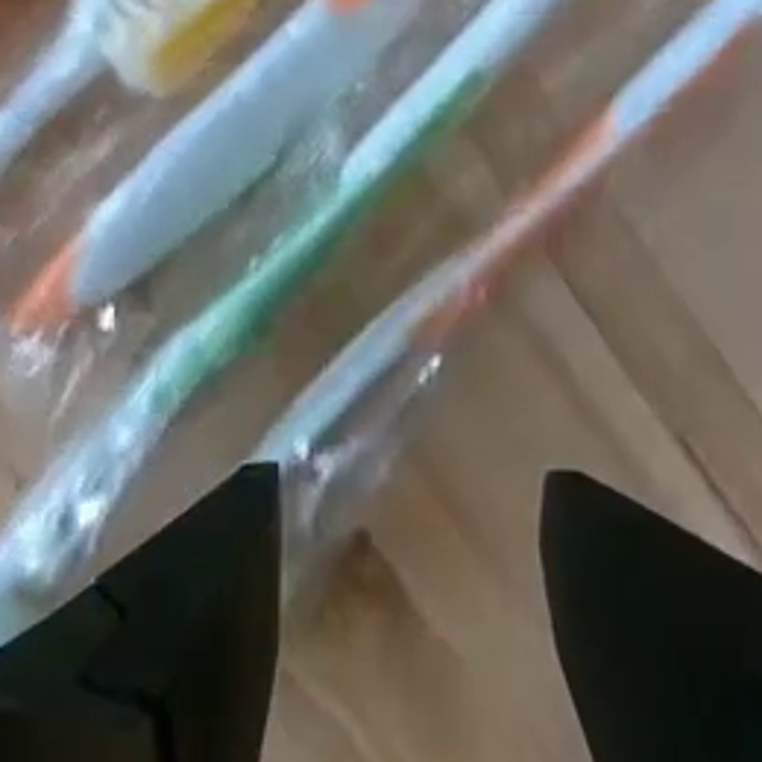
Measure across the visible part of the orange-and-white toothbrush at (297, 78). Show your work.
True size ~ 1.1 cm
Edges: (265, 44), (326, 108)
Apparent size = sqrt((326 - 265)**2 + (108 - 44)**2) = 88 px
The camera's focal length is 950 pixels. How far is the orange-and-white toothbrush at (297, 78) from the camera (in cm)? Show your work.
Distance = focal length * true size / apparent size = 950 * 1.1 / 88 = 11.9 cm
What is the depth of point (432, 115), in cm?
13.0
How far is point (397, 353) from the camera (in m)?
0.137
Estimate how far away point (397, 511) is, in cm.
13.9
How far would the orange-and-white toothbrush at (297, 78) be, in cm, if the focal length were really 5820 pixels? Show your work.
Distance = focal length * true size / apparent size = 5820 * 1.1 / 88 = 72.8 cm
